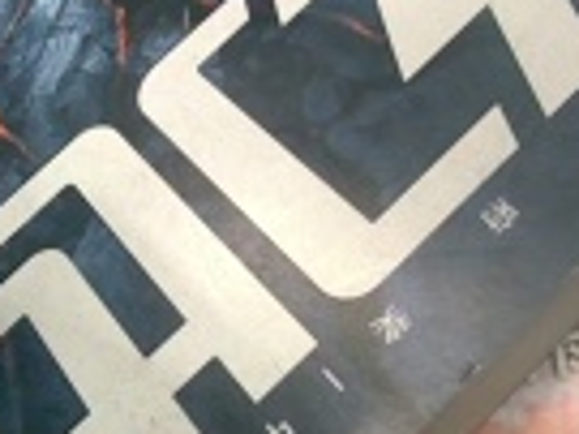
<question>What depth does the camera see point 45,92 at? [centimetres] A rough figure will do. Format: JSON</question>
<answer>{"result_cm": 11}</answer>
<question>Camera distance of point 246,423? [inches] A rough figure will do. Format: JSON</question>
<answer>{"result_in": 3}</answer>
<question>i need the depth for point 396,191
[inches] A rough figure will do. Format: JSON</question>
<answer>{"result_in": 3}</answer>
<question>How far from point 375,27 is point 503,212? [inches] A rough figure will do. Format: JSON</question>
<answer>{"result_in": 1}</answer>
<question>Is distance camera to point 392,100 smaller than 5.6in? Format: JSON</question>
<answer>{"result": true}</answer>
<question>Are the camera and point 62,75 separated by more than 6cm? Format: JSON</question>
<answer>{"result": true}</answer>
